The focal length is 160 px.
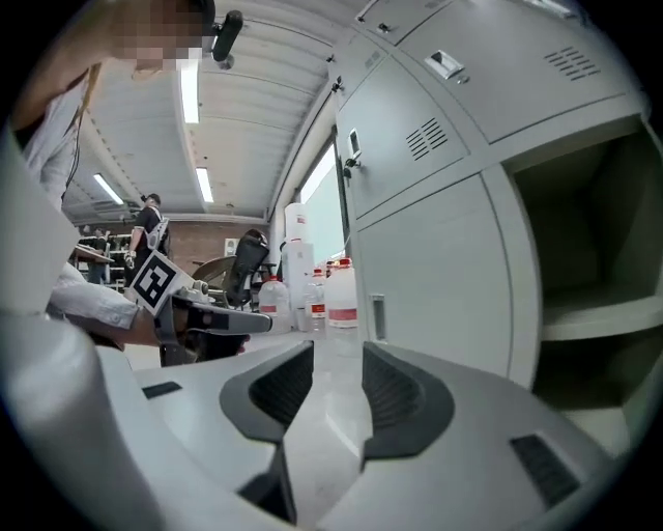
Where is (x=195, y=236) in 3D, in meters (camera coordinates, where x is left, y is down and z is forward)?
(3.758, -0.813, 3.361)

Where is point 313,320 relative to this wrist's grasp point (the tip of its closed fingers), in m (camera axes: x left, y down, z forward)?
(0.146, 0.333, 0.975)

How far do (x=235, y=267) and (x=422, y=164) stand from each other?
160.1cm

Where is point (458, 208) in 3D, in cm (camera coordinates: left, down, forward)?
(-16.6, -7.8, 17.1)

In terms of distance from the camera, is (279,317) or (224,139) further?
(224,139)

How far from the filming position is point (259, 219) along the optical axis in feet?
13.785

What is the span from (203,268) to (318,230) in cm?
166.3

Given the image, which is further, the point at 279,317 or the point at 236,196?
the point at 236,196

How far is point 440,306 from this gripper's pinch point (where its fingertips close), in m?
0.182

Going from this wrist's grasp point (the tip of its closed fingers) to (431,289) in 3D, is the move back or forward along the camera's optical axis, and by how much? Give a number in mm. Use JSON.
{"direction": "forward", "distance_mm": 103}

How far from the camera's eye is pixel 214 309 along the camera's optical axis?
0.530 feet

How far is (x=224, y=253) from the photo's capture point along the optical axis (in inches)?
145.35

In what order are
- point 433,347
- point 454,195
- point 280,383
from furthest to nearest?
point 433,347 → point 454,195 → point 280,383

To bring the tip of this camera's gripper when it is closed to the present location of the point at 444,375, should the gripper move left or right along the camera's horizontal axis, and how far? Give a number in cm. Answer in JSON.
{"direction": "right", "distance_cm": 5.6}

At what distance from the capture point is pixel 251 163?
248.7 centimetres

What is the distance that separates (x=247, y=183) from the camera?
9.771 ft

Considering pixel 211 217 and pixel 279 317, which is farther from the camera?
pixel 211 217

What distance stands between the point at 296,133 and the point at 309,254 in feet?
6.927

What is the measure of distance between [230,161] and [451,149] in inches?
139.40

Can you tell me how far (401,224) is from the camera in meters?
0.255

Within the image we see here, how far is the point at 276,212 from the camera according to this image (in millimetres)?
3735

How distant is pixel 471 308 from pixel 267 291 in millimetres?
1352

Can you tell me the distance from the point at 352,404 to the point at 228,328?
0.425 metres

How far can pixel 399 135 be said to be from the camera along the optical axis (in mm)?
239

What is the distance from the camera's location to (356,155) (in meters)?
0.349

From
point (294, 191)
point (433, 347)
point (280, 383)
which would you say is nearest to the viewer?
point (280, 383)

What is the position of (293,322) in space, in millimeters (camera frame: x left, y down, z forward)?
(384, 513, 1394)
